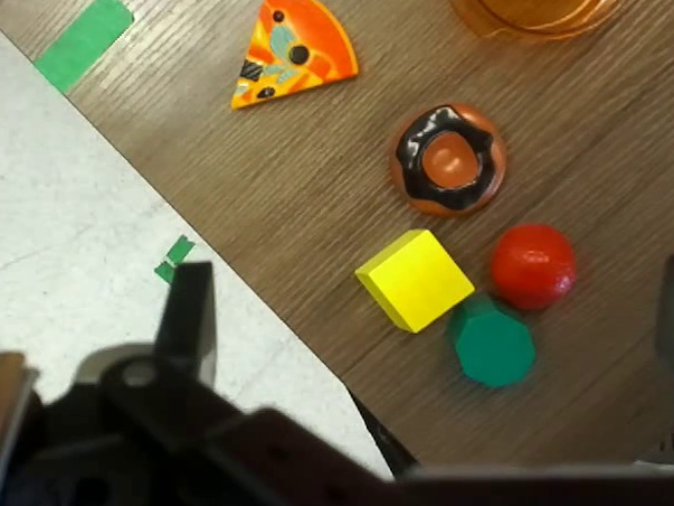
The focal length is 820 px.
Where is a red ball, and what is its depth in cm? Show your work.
Location: (534, 269)
Edges: (533, 224), (533, 309)
Span in pixels = 309 − 224 = 85 px
Real span ≈ 4.4 cm
Distance = focal length × real span ÷ span in pixels = 820 × 4.4 ÷ 85 = 42.4 cm
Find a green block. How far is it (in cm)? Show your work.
Location: (490, 333)
Edges: (475, 294), (509, 386)
Span in pixels = √((509 − 475)² + (386 − 294)²) = 98 px
Real span ≈ 5.0 cm
Distance = focal length × real span ÷ span in pixels = 820 × 5.0 ÷ 98 = 41.8 cm
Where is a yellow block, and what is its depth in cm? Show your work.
Location: (415, 282)
Edges: (387, 246), (441, 314)
Span in pixels = √((441 − 387)² + (314 − 246)²) = 87 px
Real span ≈ 4.4 cm
Distance = focal length × real span ÷ span in pixels = 820 × 4.4 ÷ 87 = 41.5 cm
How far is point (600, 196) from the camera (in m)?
0.436
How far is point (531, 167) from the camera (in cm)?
43.7
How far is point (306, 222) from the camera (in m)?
0.451
